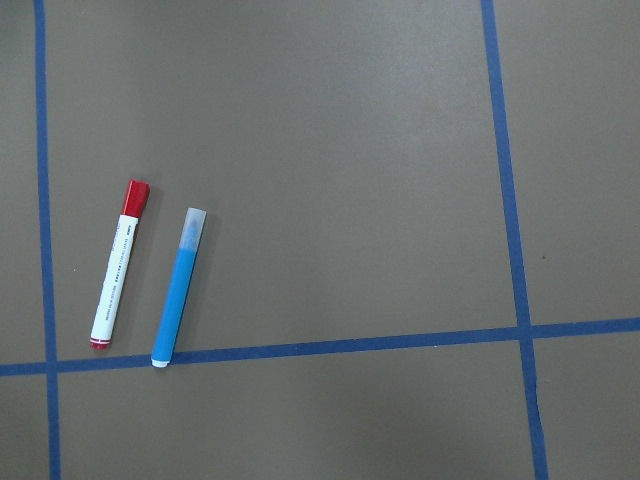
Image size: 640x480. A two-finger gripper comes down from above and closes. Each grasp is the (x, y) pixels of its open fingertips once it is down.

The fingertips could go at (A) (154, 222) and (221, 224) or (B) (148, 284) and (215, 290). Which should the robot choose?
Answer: B

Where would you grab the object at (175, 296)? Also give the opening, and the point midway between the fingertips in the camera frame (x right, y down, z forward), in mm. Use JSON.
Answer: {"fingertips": [[162, 281], [202, 291]], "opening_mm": 36, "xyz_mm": [-116, 40, 388]}

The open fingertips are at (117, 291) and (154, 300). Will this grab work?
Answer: No

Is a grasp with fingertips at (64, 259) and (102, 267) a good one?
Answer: No

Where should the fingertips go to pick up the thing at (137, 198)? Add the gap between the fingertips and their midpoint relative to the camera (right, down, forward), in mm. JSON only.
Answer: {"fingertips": [[103, 259], [141, 268]], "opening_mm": 36, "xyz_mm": [-169, 22, 395]}

